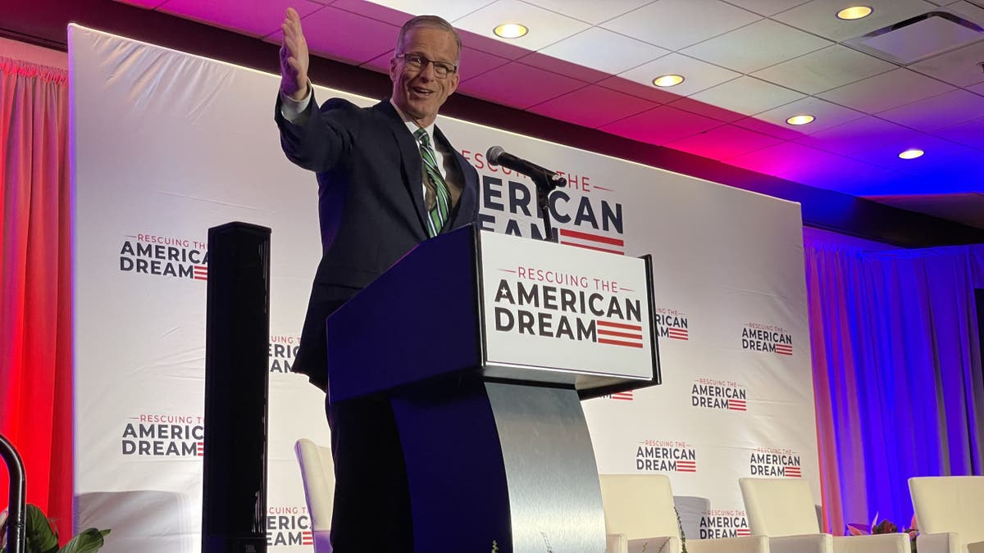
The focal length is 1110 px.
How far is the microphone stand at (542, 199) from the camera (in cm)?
185.5
